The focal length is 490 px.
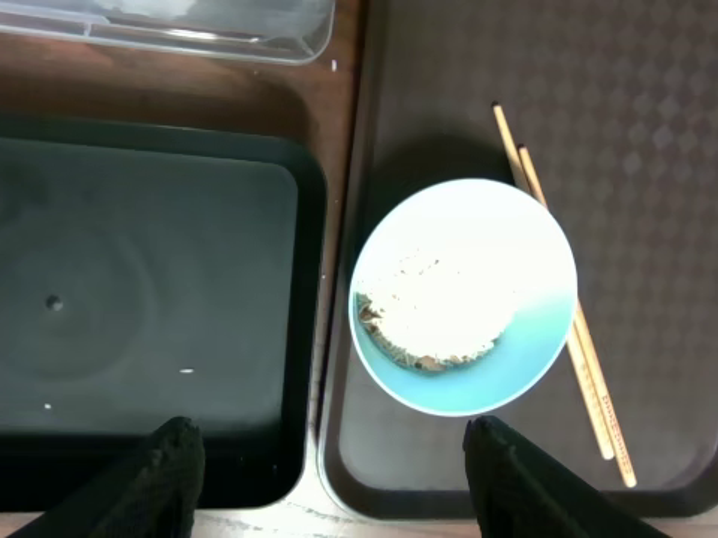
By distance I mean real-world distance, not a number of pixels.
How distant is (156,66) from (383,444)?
24.8cm

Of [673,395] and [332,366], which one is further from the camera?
[673,395]

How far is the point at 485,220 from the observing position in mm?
266

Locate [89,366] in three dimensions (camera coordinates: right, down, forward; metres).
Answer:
(-0.146, 0.053, 0.253)

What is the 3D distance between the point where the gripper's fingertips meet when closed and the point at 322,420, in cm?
19.6

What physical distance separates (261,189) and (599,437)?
10.72 inches

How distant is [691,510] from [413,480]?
20.2cm

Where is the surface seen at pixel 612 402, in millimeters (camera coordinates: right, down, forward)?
(167, 88, 329)

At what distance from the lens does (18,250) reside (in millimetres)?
236

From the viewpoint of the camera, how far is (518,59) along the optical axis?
0.279 meters

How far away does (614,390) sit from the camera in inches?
12.92

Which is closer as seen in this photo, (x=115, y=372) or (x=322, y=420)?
(x=115, y=372)

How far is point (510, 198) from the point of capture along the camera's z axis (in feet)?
0.804

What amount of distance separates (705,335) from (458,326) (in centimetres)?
18.4

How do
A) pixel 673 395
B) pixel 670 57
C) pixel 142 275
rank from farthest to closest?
pixel 673 395 → pixel 670 57 → pixel 142 275

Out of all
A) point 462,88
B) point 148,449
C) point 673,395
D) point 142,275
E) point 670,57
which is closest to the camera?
point 148,449

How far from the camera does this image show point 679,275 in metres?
0.326

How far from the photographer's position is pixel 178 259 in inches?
10.01

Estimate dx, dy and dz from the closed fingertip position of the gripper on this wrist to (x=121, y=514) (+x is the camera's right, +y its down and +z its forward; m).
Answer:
(-0.024, -0.001, -0.033)

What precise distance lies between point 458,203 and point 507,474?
193mm

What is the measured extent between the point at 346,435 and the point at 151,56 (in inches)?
9.27

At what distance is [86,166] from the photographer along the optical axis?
0.237 meters

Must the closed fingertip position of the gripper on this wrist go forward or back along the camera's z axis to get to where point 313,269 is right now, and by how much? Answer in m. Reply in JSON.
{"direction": "forward", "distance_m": 0.162}

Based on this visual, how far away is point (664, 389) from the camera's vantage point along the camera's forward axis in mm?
337

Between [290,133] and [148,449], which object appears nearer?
[148,449]

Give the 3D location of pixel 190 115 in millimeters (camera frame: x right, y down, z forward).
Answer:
(-88, -80, 247)

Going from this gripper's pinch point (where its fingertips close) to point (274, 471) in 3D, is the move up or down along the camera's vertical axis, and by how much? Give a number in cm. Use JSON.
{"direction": "down", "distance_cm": 7.9}
